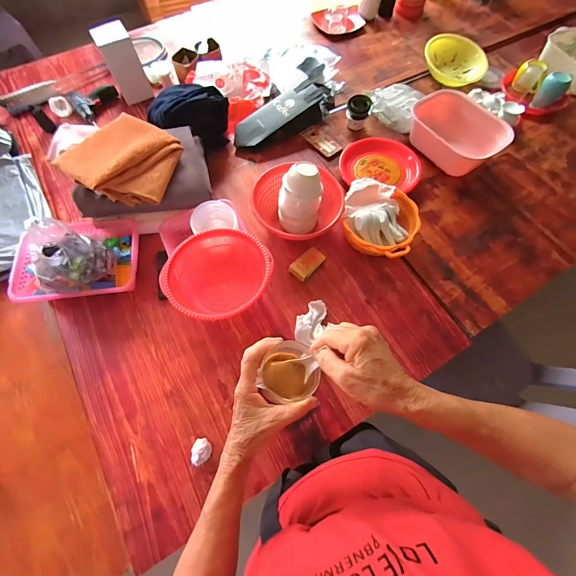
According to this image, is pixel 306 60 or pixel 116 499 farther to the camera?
pixel 306 60

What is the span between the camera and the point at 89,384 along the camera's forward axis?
2.373ft

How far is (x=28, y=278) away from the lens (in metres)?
0.78

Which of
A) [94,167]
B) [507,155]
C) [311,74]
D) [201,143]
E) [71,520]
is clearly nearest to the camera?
[71,520]

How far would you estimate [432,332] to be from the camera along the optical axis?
30.87 inches

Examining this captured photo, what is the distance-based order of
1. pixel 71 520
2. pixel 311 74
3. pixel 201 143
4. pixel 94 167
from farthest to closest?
pixel 311 74 → pixel 201 143 → pixel 94 167 → pixel 71 520

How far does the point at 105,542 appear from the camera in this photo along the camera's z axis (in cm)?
59.9

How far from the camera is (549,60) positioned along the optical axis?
1.18m

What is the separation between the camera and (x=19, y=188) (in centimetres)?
95.2

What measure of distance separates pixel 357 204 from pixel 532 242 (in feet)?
1.77

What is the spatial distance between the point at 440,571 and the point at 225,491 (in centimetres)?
20.8

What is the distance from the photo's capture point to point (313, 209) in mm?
844

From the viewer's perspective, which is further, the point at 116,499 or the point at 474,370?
the point at 474,370

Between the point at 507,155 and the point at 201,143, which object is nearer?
the point at 201,143

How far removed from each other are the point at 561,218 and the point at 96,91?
166.0 centimetres

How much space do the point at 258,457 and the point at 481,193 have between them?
1.00m

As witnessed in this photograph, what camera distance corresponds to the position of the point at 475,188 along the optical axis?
3.137 feet

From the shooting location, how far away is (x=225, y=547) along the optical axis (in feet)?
1.01

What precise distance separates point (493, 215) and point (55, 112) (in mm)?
1557

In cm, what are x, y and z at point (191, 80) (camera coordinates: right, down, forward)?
(-35.0, -75.4, 108.2)

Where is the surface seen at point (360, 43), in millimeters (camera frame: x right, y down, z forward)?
(309, -1036, 1267)

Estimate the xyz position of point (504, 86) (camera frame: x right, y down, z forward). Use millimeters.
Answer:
(847, -788, 1166)

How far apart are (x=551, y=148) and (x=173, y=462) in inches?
58.55
